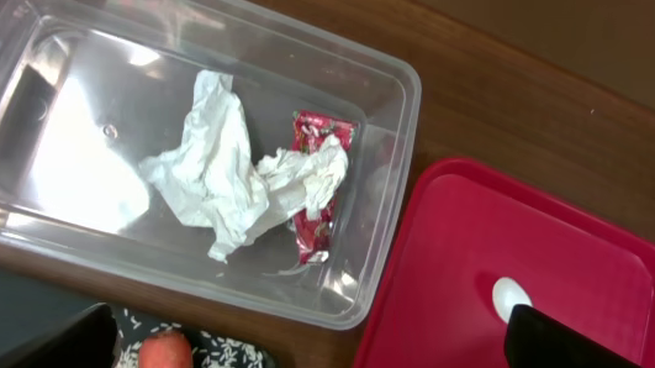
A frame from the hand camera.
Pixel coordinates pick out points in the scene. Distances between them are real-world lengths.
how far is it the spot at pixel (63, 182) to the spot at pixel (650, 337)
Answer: 567 mm
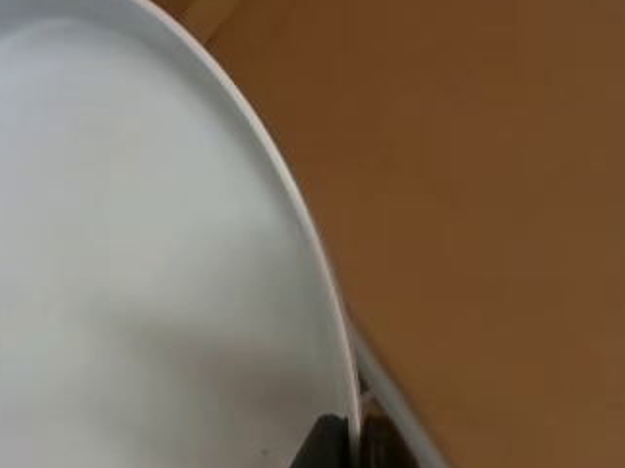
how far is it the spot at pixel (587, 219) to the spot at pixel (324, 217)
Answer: 155 mm
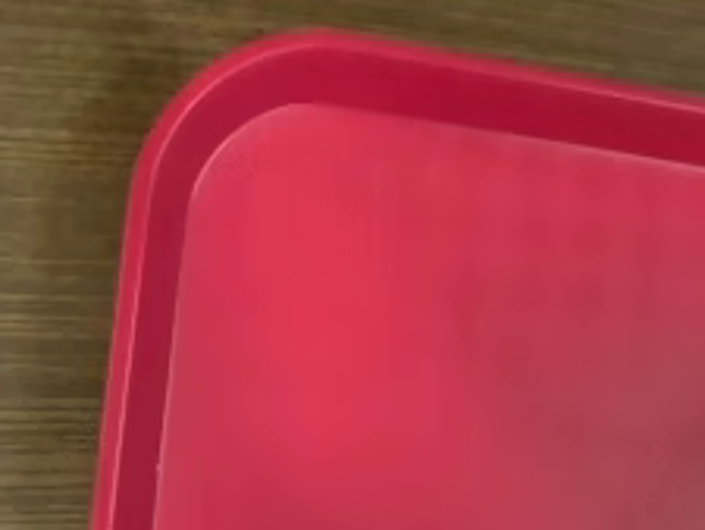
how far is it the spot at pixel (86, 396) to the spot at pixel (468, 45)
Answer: 137 mm
